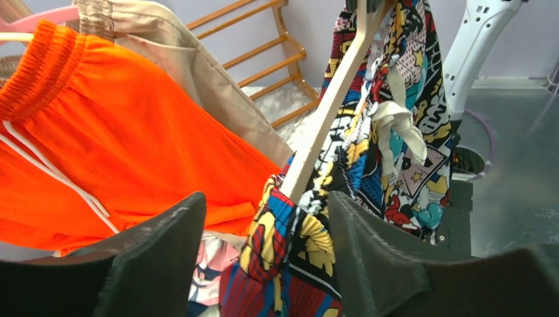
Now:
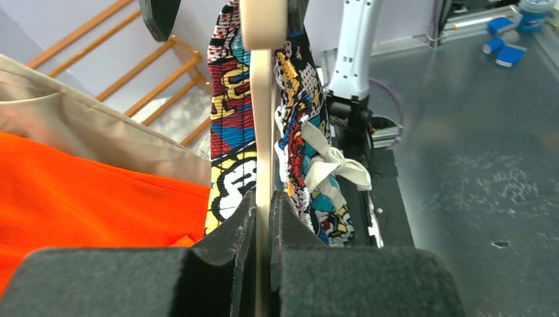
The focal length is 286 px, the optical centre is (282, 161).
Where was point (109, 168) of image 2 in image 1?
[212, 118]
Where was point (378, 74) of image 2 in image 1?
[477, 107]
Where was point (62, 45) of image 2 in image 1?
[200, 22]
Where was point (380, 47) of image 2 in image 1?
[487, 81]
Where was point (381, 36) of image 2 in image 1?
[491, 70]
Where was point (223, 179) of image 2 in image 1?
hidden
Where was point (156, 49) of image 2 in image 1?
[268, 42]
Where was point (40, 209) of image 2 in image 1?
[156, 133]
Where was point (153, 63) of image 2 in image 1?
[262, 52]
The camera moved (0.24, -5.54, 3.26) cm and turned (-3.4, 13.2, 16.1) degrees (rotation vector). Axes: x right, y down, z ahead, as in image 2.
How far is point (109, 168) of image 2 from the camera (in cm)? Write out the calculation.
In image 1: (212, 118)
Lens distortion: small
With the camera's turn undone = (212, 118) rotated by (3.4, -13.2, -16.1) degrees = (123, 129)
Disparity in y = 129 − 168 = -39 px
Pixels from centre = 129 − 161 = -32 px
Depth = (focal length × move down − pixels from centre × move ahead) ÷ disparity = (286 × (-5.54) − (-32) × 3.26) ÷ (-39) = (-1584.44 − (-104.32)) ÷ (-39) = -1480.12 ÷ (-39) = 38.0 cm
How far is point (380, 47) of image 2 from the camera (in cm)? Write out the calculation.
In image 1: (487, 81)
Lens distortion: small
With the camera's turn undone = (487, 81) rotated by (3.4, -13.2, -16.1) degrees = (376, 32)
Disparity in y = 32 − 47 = -15 px
Pixels from centre = 32 − 161 = -129 px
Depth = (focal length × move down − pixels from centre × move ahead) ÷ disparity = (286 × (-5.54) − (-129) × 3.26) ÷ (-15) = (-1584.44 − (-420.54)) ÷ (-15) = -1163.9 ÷ (-15) = 77.6 cm
